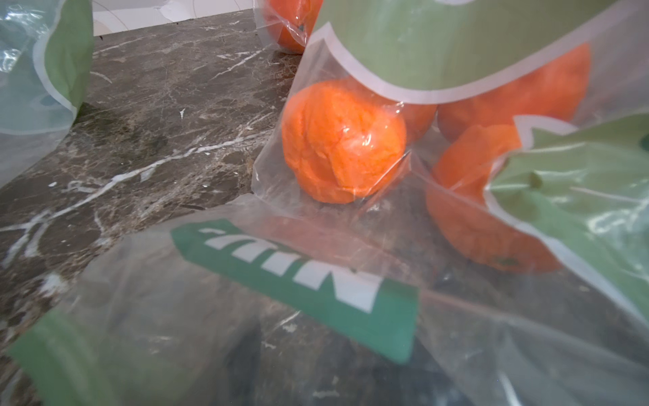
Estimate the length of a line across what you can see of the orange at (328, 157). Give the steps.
True size: about 5.5 cm
Opposite edges: (308, 193), (365, 97)
Apparent size = sqrt((365 - 308)^2 + (193 - 97)^2) = 112 px
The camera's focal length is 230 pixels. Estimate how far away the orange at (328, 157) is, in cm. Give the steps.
Depth = focal length * true size / apparent size = 230 * 5.5 / 112 = 11.3 cm
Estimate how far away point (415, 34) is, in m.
0.093
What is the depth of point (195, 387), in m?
0.092
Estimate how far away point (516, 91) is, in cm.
8.7
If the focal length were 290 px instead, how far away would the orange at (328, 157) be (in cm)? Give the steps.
Depth = focal length * true size / apparent size = 290 * 5.5 / 112 = 14.2 cm
